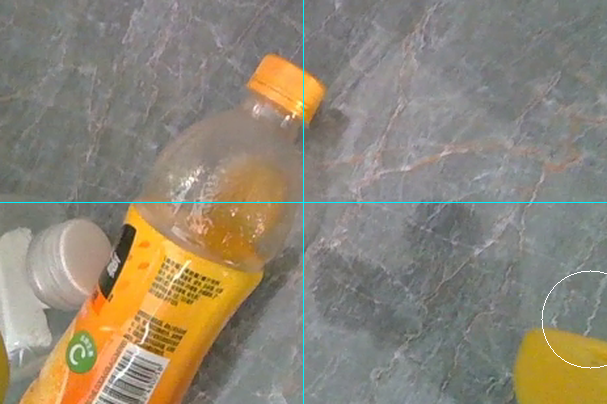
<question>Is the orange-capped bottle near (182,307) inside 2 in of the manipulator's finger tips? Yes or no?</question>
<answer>no</answer>
